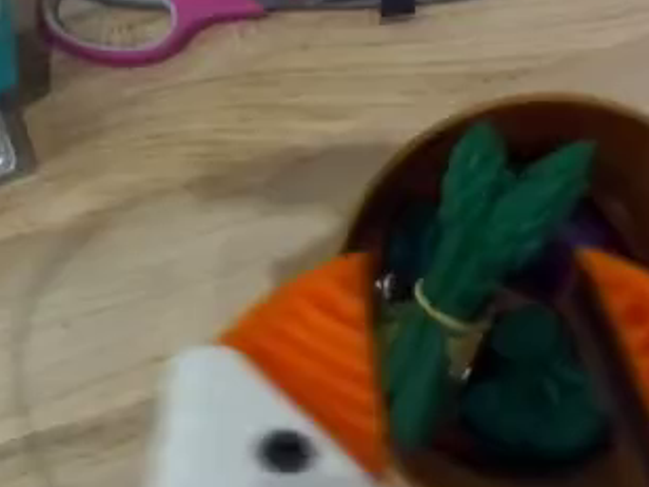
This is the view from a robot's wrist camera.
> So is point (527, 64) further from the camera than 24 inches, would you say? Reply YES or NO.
NO
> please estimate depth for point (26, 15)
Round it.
About 0.38 meters
